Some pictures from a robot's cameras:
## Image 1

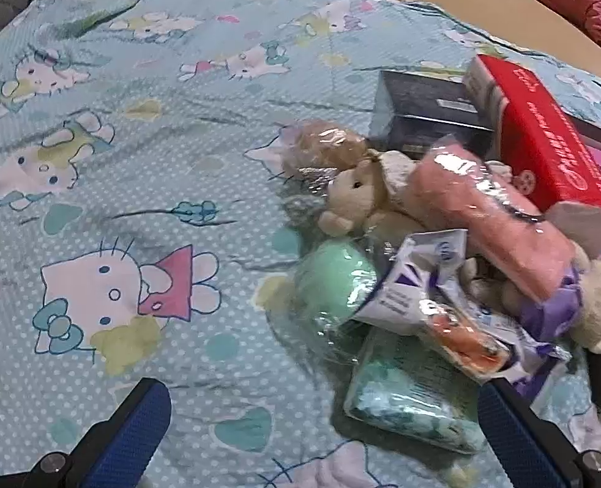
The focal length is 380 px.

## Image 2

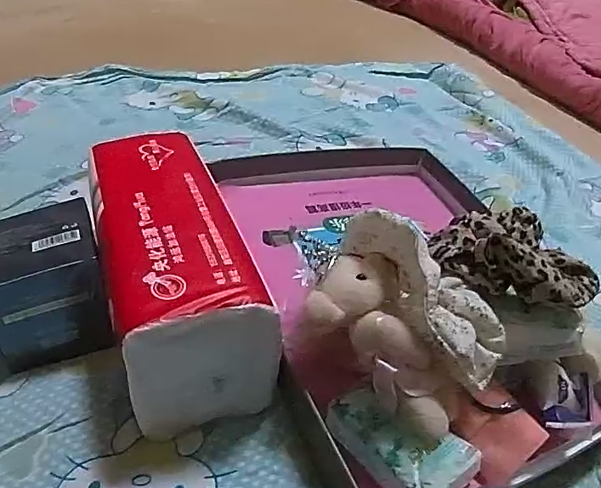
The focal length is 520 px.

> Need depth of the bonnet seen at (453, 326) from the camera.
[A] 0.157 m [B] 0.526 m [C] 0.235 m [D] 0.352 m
C
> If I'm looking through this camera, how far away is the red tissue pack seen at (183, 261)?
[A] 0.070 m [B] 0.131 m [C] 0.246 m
C
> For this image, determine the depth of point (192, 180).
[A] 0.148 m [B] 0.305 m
B
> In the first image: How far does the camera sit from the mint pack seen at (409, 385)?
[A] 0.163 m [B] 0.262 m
A
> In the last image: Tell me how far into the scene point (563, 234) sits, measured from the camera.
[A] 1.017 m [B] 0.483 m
B
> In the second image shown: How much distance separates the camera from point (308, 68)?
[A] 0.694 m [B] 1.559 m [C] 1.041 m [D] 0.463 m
A
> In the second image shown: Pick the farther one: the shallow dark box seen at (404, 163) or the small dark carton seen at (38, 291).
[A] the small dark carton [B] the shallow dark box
B
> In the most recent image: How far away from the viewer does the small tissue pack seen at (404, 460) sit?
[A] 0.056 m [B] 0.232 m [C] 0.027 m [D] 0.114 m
B
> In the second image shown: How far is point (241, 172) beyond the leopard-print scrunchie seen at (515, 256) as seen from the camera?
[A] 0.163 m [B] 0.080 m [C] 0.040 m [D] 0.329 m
A
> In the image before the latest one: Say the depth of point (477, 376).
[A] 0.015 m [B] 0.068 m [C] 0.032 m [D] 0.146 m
D
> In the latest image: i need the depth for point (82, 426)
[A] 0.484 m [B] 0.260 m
B
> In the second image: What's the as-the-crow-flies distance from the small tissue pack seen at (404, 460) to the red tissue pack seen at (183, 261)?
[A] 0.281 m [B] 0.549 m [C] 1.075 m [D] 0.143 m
D
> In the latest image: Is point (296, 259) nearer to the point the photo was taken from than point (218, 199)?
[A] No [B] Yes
A
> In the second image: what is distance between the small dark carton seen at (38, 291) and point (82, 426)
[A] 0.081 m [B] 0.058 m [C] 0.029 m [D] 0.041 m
A
